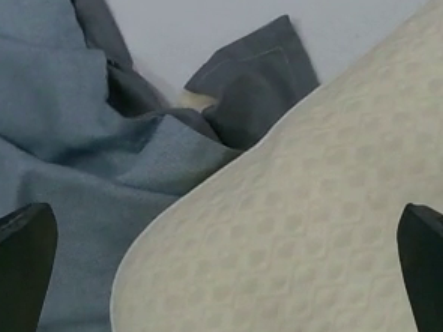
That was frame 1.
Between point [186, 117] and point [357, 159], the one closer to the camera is point [357, 159].
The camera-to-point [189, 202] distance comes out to 13.8 in.
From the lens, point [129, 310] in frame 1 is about 13.4 in away.
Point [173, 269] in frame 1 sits 13.1 in from the camera.
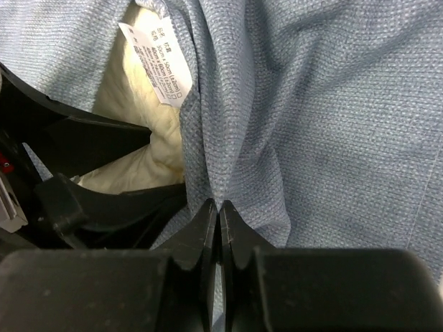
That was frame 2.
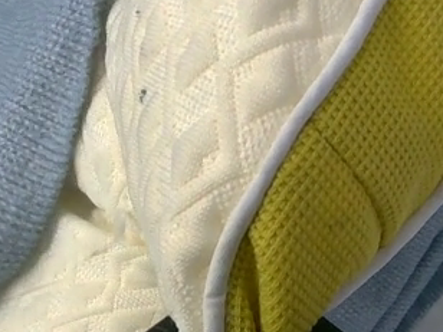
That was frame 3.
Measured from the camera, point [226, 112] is 3.7 in away.
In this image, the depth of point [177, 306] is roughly 3.6 in.
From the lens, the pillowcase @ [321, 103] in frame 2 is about 7.1 in away.
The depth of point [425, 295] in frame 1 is 5.1 in.
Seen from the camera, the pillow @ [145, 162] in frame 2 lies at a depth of 7.7 in.
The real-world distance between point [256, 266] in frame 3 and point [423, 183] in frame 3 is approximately 1.3 in.
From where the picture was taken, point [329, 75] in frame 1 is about 16.8 in away.
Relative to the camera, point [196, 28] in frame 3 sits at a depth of 4.1 in.
